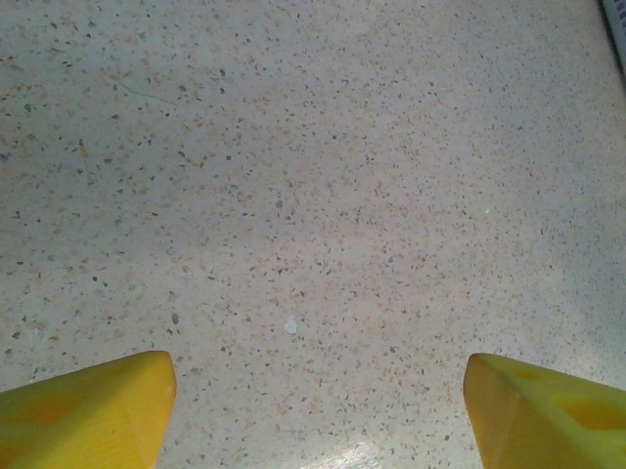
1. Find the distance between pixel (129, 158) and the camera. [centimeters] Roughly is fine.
It's about 19 cm away.
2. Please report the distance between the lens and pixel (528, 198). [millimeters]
The camera is 335 mm from pixel (528, 198).
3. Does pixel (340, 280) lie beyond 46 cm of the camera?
no
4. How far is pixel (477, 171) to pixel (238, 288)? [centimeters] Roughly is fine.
Around 22 cm.
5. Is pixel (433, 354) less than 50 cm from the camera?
yes
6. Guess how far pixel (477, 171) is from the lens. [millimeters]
It's 309 mm away.
